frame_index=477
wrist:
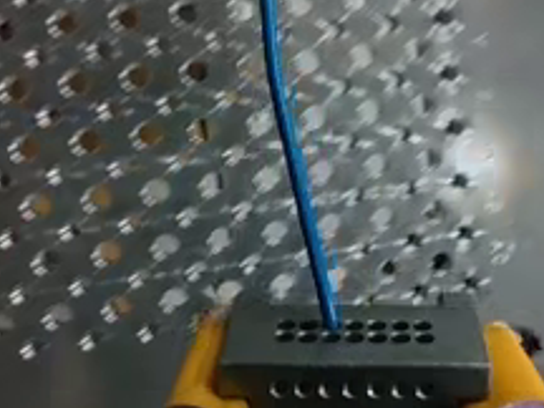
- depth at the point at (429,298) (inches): 11.0
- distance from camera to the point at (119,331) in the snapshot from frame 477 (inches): 10.8
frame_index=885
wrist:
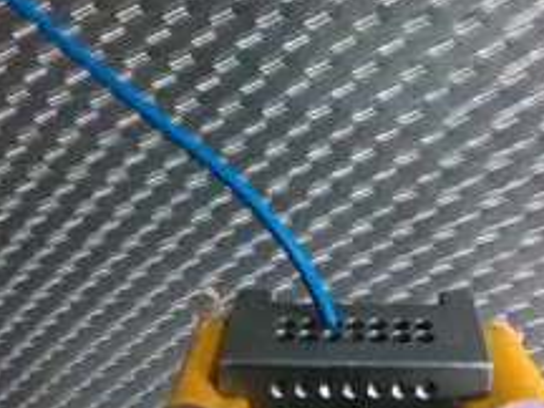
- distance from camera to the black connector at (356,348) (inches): 4.6
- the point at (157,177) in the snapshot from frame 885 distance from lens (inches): 14.7
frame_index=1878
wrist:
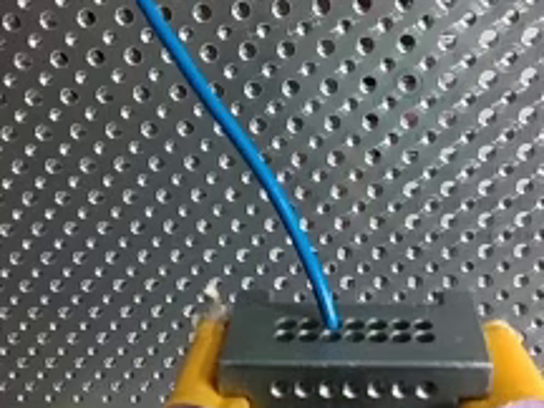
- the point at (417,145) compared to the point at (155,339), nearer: point at (417,145)
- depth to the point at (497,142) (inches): 15.2
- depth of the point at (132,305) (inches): 18.9
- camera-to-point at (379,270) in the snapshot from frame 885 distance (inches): 14.7
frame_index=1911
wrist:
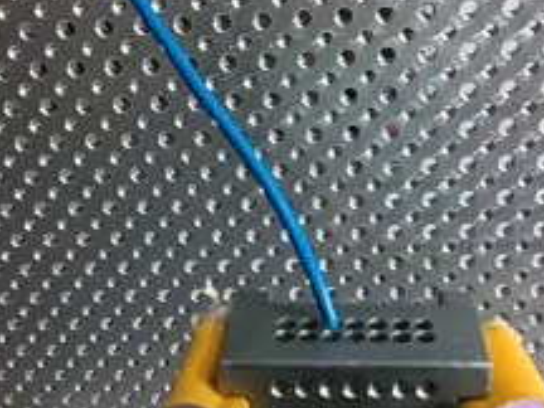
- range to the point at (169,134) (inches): 16.5
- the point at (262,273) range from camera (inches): 17.5
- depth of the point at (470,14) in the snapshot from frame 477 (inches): 10.6
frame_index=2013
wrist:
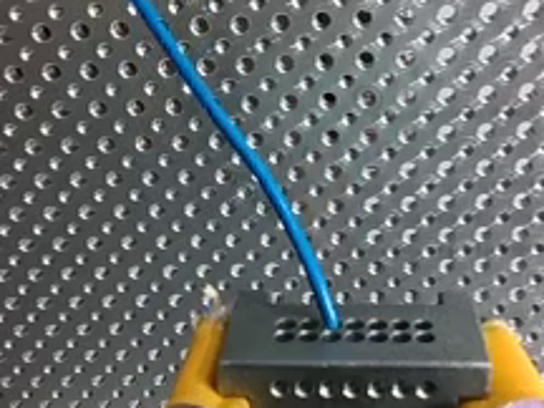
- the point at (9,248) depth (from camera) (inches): 18.0
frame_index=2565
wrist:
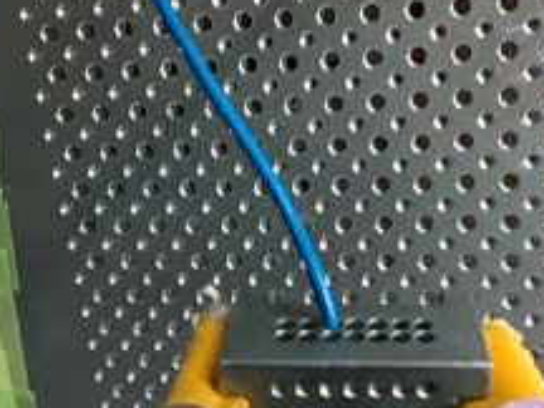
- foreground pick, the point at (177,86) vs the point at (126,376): point at (177,86)
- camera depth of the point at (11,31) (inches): 15.5
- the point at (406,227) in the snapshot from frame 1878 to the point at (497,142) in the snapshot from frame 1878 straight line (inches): 2.8
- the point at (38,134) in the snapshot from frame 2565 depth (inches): 16.1
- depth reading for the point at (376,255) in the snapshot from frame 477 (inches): 10.9
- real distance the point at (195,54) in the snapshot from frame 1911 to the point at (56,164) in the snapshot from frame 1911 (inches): 4.2
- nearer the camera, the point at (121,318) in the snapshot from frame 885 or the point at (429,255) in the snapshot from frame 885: point at (429,255) in the snapshot from frame 885
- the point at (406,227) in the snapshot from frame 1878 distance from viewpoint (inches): 16.5
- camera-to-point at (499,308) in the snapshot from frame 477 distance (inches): 11.1
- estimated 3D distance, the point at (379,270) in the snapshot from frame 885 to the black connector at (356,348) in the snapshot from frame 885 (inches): 10.2
